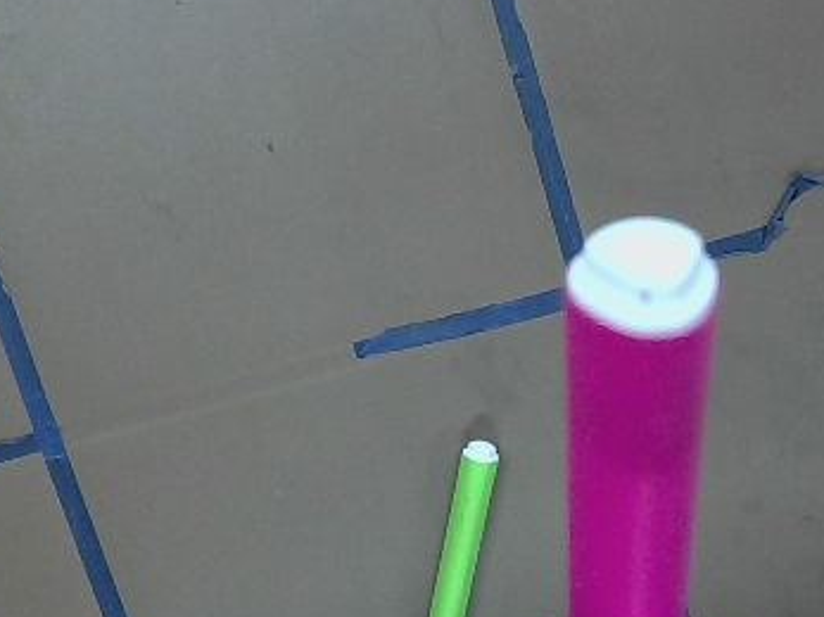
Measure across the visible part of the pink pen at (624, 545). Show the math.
Real size ≈ 1.5 cm
Edge pixels: (569, 543), (690, 549)
Size in the image = sqrt((690 - 569)^2 + (549 - 543)^2) = 121 px
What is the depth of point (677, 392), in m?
0.116
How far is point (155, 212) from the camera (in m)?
0.458
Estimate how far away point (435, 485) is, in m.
0.477
